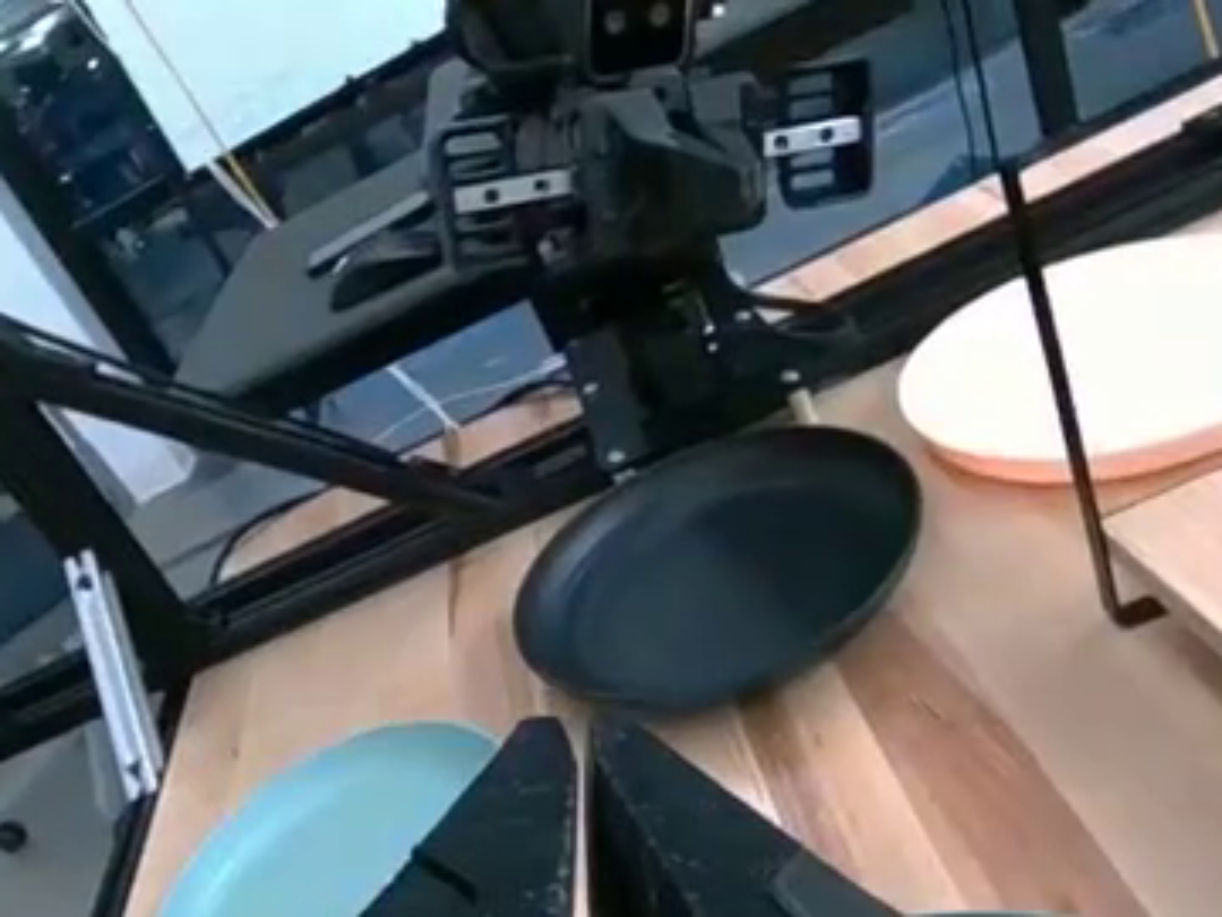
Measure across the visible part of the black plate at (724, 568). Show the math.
Actual size ≈ 19.1 cm
Edges: (535, 665), (912, 476)
Size in the image = √((912 − 535)² + (665 − 476)²) = 422 px
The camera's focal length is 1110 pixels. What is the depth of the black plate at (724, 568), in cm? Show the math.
Distance from the camera = focal length × actual size ÷ size in the image = 1110 × 19.1 ÷ 422 = 50.2 cm
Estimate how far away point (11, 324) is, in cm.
64.1
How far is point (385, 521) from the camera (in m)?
0.729
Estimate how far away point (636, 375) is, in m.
0.637
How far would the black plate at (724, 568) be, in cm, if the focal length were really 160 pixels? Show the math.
Distance from the camera = focal length × actual size ÷ size in the image = 160 × 19.1 ÷ 422 = 7.2 cm
